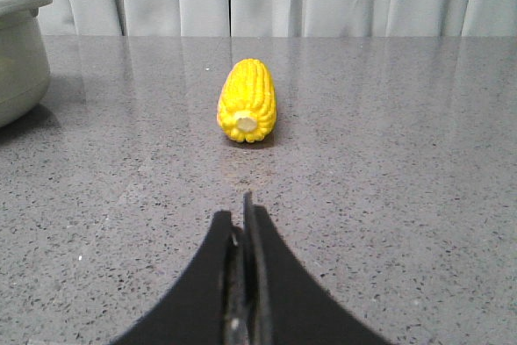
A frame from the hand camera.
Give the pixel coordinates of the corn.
(247, 99)
